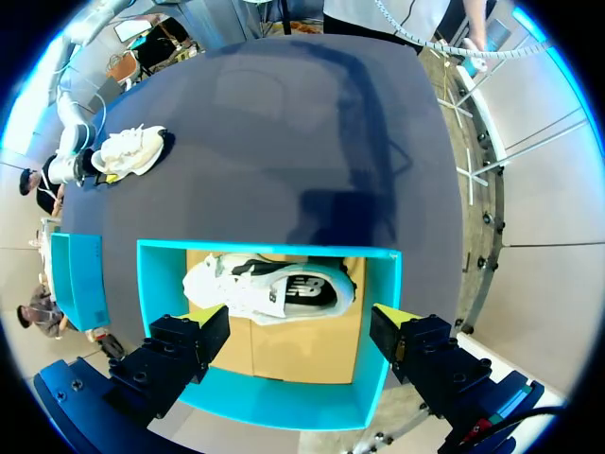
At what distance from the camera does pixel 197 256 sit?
1.200 ft

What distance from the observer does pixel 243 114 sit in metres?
0.384

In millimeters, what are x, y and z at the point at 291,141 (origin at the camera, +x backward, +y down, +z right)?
(-371, -180, -18)

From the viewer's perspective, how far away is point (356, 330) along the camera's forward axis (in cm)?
33.7

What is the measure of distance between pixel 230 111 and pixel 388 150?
0.364 meters

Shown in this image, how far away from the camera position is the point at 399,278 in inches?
8.13

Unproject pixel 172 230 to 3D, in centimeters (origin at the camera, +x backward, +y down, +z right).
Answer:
(-38.0, -0.3, -28.5)

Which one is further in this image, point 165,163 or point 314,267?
point 165,163

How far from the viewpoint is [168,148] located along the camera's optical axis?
396mm

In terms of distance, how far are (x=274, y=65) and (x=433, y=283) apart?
64.0cm

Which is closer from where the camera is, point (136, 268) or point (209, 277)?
point (209, 277)

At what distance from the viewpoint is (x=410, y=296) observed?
0.335 m

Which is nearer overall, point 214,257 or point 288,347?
point 214,257

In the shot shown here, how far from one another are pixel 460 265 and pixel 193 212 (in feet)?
1.929

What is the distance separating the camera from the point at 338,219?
0.355 m

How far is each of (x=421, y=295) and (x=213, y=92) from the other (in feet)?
2.253

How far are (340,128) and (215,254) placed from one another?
35.7 cm

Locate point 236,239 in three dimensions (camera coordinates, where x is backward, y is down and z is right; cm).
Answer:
(-36.7, 1.5, -12.1)

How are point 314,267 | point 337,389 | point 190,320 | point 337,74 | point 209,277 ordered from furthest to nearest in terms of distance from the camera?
point 337,74 > point 337,389 > point 209,277 > point 314,267 > point 190,320

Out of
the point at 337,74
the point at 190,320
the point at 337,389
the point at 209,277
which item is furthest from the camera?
the point at 337,74

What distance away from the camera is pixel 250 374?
13.46 inches

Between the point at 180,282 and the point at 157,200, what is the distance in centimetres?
20.9

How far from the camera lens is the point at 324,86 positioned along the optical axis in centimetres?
37.5
